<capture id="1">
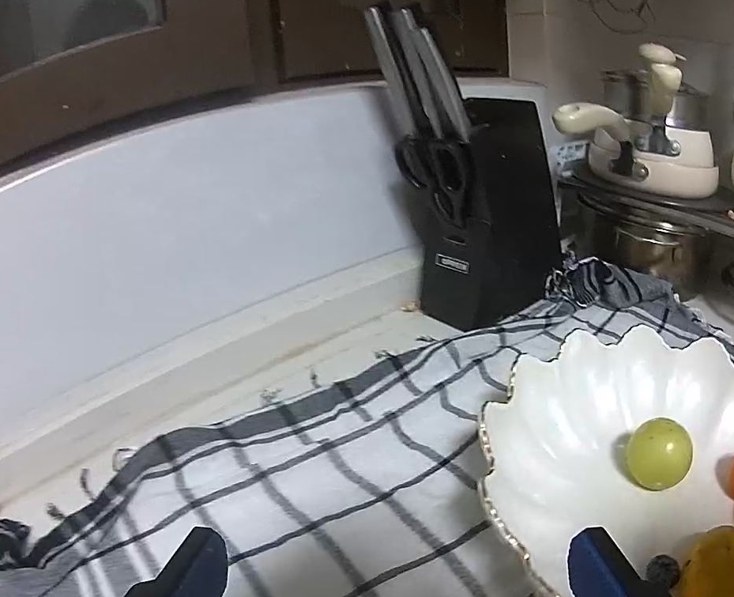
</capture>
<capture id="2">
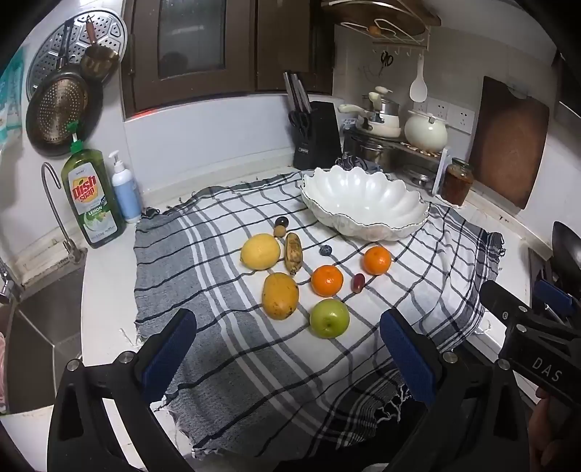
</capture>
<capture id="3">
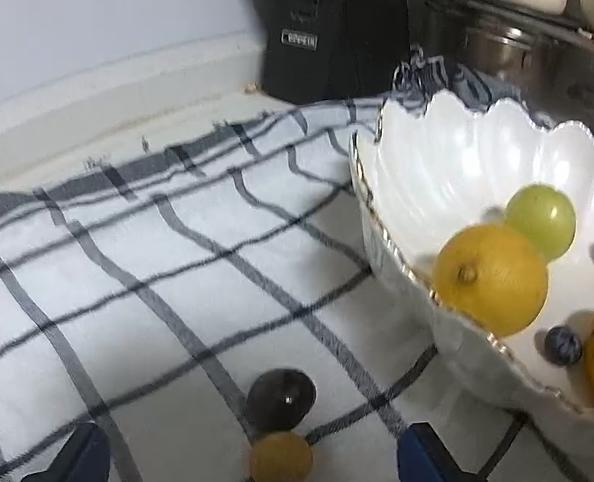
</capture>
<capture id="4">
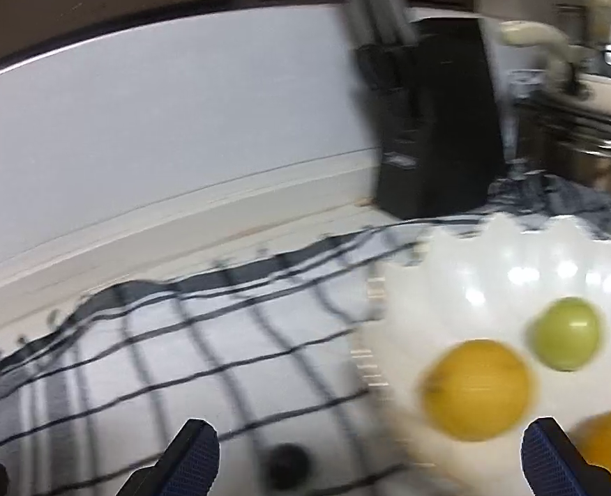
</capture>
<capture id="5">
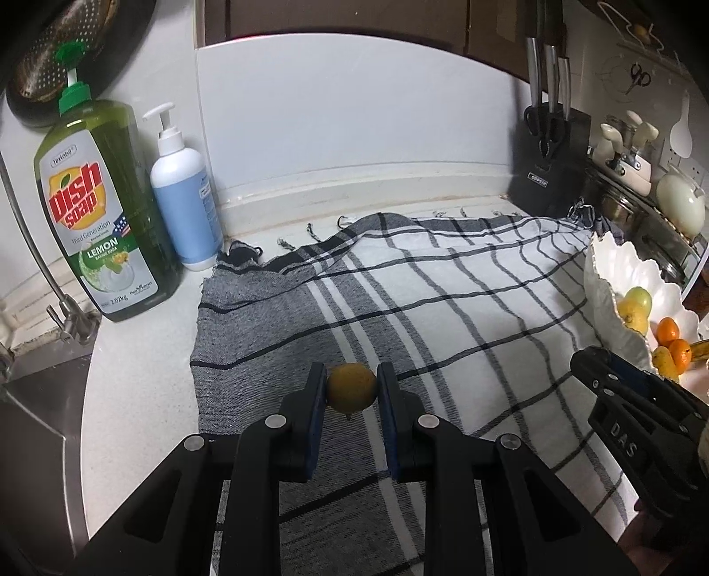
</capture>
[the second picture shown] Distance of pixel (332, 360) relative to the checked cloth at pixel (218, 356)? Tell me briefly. roughly 5.4 inches
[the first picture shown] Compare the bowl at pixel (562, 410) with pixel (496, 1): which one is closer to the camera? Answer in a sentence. It's the bowl at pixel (562, 410).
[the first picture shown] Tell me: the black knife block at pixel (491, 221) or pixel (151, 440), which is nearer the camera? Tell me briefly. Pixel (151, 440), by the look of it.
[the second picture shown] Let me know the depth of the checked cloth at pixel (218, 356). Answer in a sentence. Its depth is about 9.3 inches.
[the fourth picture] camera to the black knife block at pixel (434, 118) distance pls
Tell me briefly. 16.1 inches from the camera.
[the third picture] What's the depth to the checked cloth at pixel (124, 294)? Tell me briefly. 9.0 inches, roughly.
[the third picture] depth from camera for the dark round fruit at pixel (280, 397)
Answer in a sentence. I'd say 6.5 inches.
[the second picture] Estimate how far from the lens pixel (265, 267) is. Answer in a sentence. That's 13.3 inches.
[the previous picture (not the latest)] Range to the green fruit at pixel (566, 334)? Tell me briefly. 8.9 inches or so.
